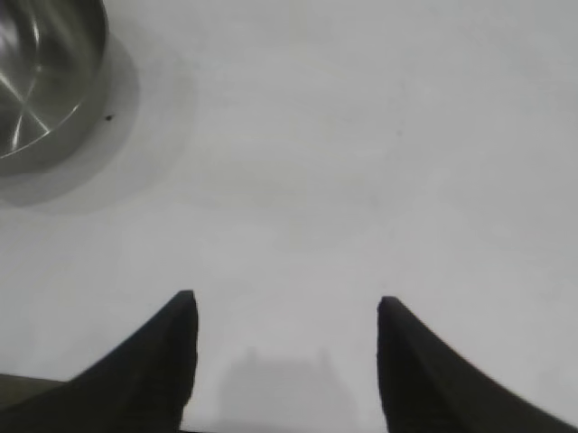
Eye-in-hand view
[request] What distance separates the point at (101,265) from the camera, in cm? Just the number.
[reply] 37.7
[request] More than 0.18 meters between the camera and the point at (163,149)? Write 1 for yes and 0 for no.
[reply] 1
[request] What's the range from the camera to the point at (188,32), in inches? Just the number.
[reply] 18.6
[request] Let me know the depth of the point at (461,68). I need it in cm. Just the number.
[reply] 46.3
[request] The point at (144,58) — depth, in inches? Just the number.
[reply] 18.0
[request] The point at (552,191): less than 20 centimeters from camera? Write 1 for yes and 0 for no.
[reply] 0
